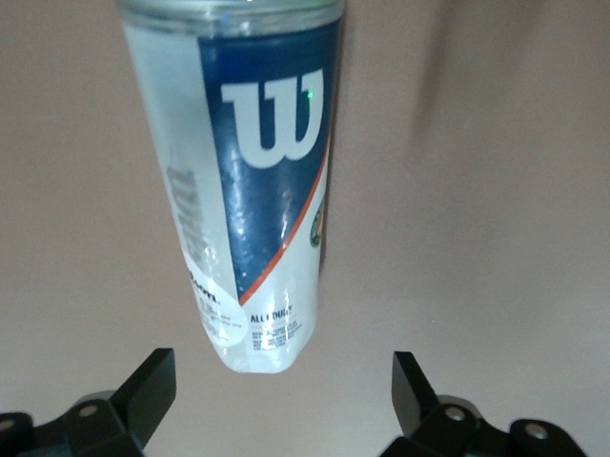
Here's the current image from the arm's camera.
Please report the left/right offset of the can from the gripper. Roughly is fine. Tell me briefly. Around 1 centimeter left.
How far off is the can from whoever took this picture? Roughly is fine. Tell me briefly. Approximately 11 centimeters.
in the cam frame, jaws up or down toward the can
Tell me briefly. It has to go up to point at the can.
